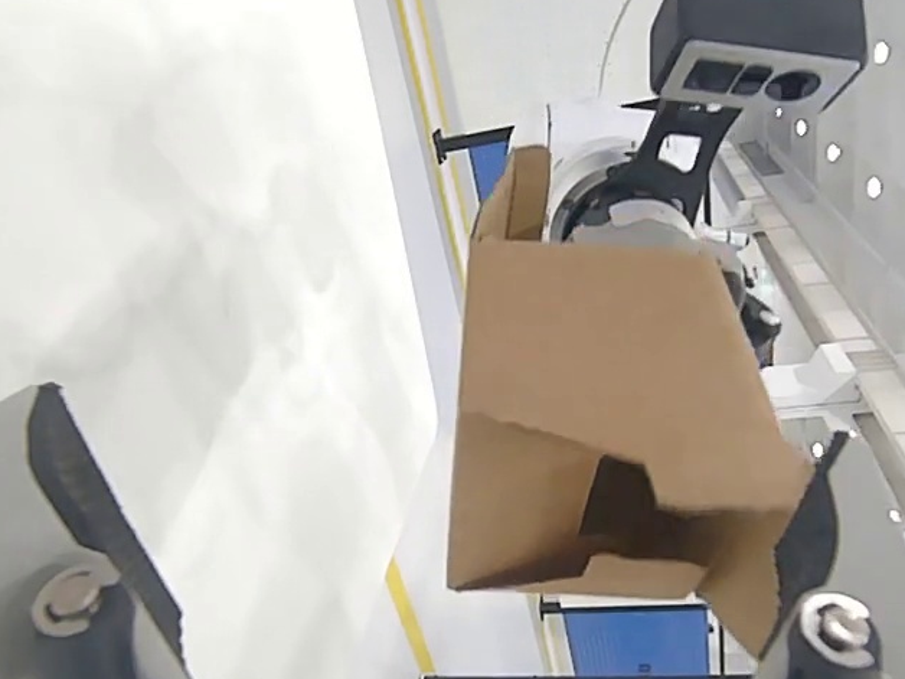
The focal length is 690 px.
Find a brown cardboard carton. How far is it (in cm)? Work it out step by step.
Position in the image: (621, 450)
Edges: (461, 360), (777, 427)
Span in the image = √((777 - 461)² + (427 - 360)²) = 323 px
True span ≈ 7.9 cm
Depth = focal length × true span / span in the image = 690 × 7.9 / 323 = 16.9 cm
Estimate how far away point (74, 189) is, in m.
0.278
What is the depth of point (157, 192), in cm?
33.2
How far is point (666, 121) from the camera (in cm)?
29.3
